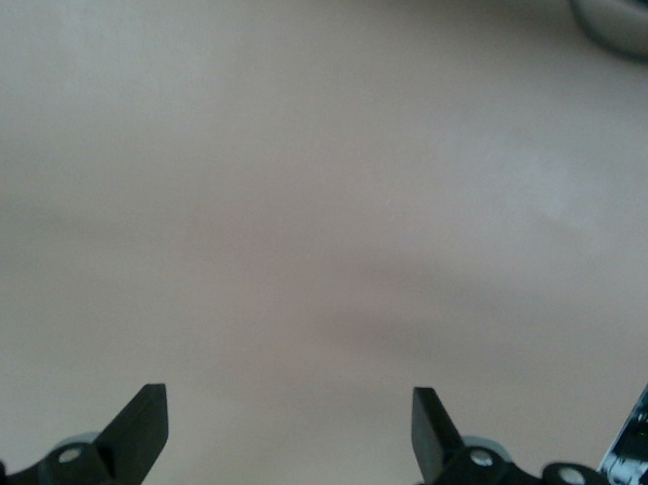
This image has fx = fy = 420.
- 30 cm: is the spot at pixel (220, 278) farther than that from the camera?
- yes
- Give me the direct distance from the spot at pixel (574, 348) to the spot at pixel (320, 125). Use centimetres.
- 51.0 cm
- Could you estimate how far the spot at pixel (574, 348) is from the camera? Use centimetres.
- 63.9 cm
- How far into the scene is the spot at pixel (23, 230), counting from the camera? Use centimetres.
- 53.7 cm
- Quick one: depth of the spot at pixel (642, 219)? Use centimetres.
- 60.0 cm
- Is the spot at pixel (320, 125) at less than 20 cm from the camera?
- no
- Depth reading at the spot at pixel (274, 320)? Use centimetres.
- 59.2 cm
- i need the depth for the spot at pixel (346, 253)
Use centimetres.
- 57.8 cm
